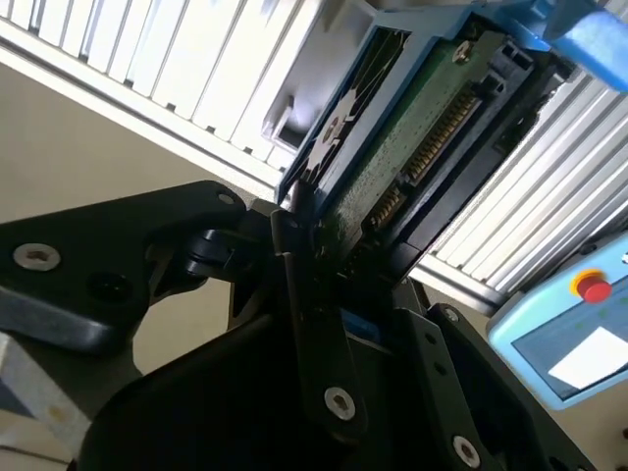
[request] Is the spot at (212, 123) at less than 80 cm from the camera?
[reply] yes
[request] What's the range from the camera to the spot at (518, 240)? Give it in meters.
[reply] Approximately 0.441 m.
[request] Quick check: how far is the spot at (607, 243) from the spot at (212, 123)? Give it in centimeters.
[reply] 42.8 cm
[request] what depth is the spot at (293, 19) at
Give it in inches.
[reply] Roughly 12.7 in.
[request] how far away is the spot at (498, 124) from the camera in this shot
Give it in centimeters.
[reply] 8.7 cm, roughly.
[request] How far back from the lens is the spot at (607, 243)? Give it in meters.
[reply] It's 0.410 m away.
